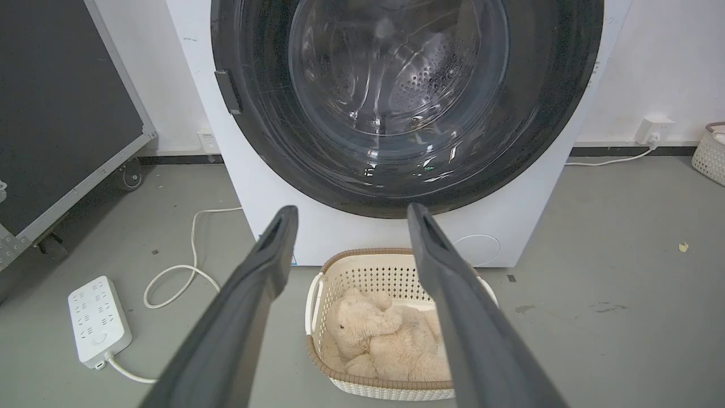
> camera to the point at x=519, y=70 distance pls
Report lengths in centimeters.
36.5 cm
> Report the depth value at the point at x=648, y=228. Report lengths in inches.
29.4 in
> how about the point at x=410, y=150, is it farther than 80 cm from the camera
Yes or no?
no
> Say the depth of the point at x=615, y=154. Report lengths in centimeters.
100.4 cm
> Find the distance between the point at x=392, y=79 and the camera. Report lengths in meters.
0.445 m
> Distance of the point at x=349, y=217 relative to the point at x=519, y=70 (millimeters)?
378 mm
